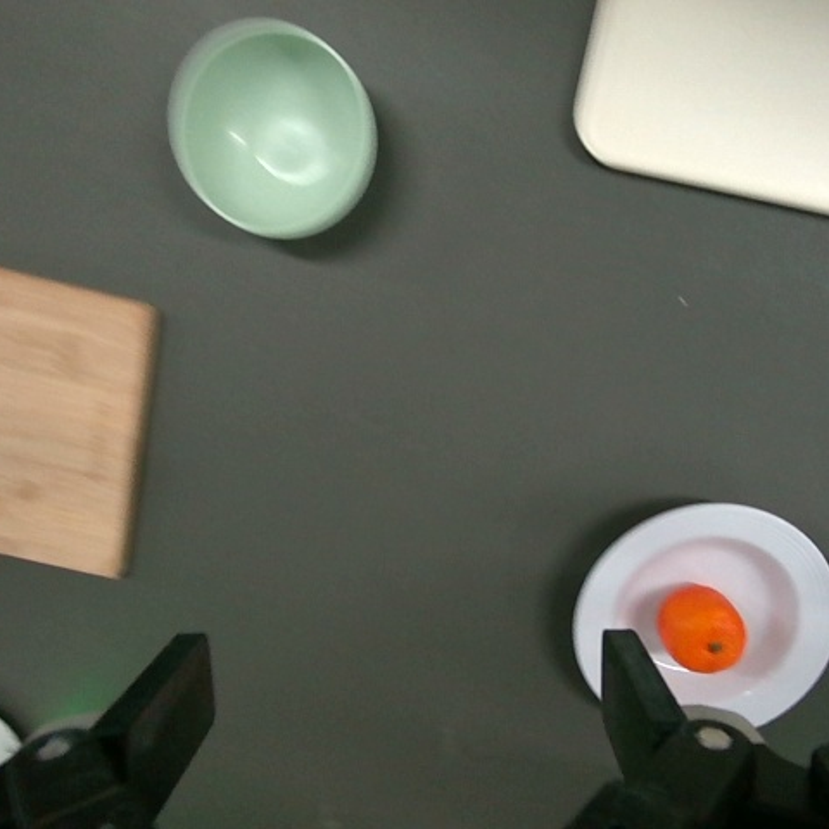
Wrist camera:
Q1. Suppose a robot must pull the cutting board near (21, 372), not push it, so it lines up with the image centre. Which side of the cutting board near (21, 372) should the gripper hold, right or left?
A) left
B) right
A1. B)

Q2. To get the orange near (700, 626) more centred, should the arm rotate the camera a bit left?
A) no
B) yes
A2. A)

